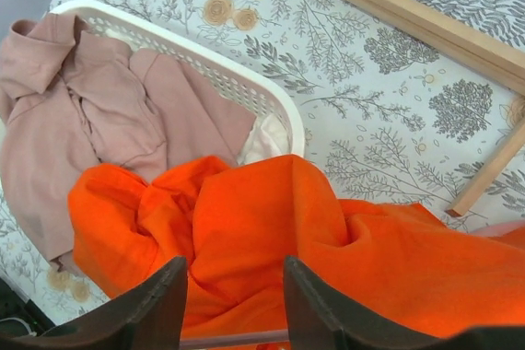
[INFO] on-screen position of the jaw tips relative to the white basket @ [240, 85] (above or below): below
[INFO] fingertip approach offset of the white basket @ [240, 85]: 25 centimetres
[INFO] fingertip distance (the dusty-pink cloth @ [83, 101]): 34 centimetres
